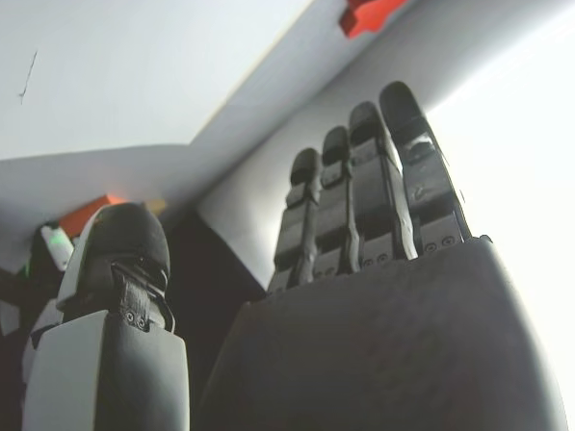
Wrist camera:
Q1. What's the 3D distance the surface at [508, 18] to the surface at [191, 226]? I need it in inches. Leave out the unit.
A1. 22.3

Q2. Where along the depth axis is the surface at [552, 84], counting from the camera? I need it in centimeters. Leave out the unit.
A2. 28.6

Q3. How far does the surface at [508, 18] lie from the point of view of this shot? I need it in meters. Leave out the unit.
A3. 0.283

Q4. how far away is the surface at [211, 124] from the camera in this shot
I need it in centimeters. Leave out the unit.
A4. 32.8

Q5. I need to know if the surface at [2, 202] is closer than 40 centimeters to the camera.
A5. yes

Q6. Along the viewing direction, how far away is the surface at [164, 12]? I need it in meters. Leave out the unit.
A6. 0.171

